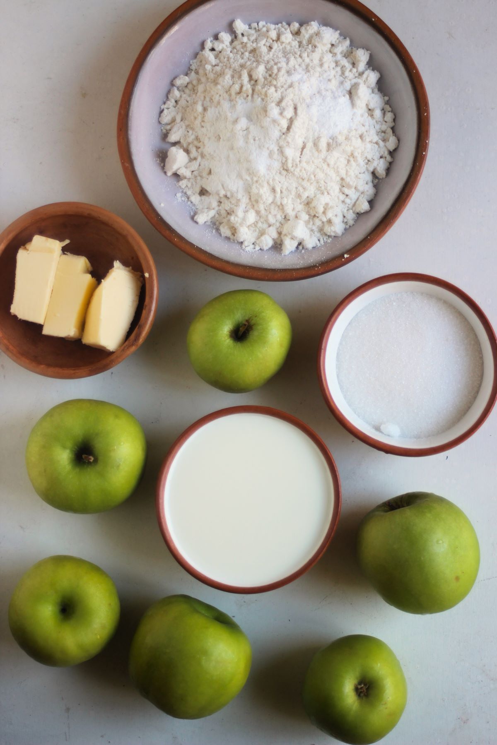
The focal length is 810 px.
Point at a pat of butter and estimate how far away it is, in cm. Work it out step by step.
Pixel: (112, 308)
Edge pixels: (97, 348), (127, 269)
Size in the image = √((127 − 97)² + (348 − 269)²) = 85 px
True size ≈ 5.2 cm
Distance from the camera = focal length × true size / size in the image = 810 × 5.2 / 85 = 49.6 cm
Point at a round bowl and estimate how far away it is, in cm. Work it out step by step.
Pixel: (238, 513)
Edge pixels: (170, 549), (328, 450)
Size in the image = √((328 − 170)² + (549 − 450)²) = 186 px
True size ≈ 11.5 cm
Distance from the camera = focal length × true size / size in the image = 810 × 11.5 / 186 = 50.1 cm
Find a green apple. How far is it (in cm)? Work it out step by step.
Pixel: (418, 553)
Edge pixels: (372, 511), (466, 594)
Size in the image = √((466 − 372)² + (594 − 511)²) = 125 px
True size ≈ 7.3 cm
Distance from the camera = focal length × true size / size in the image = 810 × 7.3 / 125 = 47.3 cm
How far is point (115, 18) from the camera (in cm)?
53.9
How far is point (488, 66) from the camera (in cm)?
53.6
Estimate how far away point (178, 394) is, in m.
0.535
